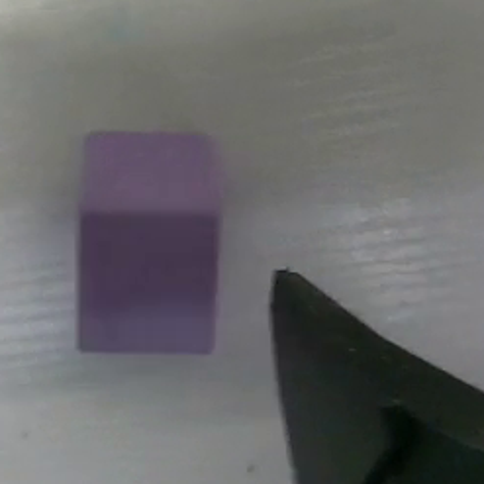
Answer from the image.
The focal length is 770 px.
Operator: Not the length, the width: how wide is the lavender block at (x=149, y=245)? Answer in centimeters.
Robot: 2.8cm
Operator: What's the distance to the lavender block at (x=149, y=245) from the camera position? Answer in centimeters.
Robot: 15.8cm
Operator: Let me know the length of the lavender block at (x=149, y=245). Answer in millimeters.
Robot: 48mm
